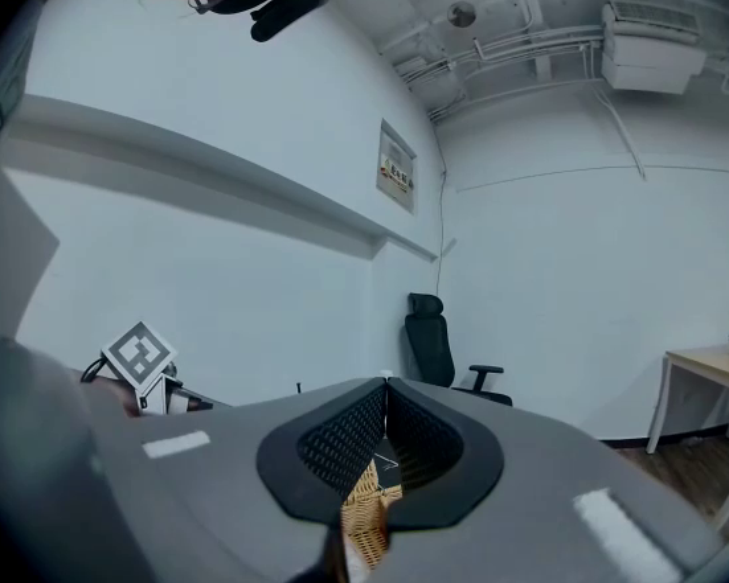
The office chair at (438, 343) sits four feet from the camera.
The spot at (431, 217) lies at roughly five feet from the camera.
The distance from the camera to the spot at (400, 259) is four feet.
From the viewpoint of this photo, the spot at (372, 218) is three feet away.
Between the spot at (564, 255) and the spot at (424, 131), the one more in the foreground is the spot at (564, 255).
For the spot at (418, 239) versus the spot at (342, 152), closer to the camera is the spot at (342, 152).
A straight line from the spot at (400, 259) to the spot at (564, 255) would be four feet long.
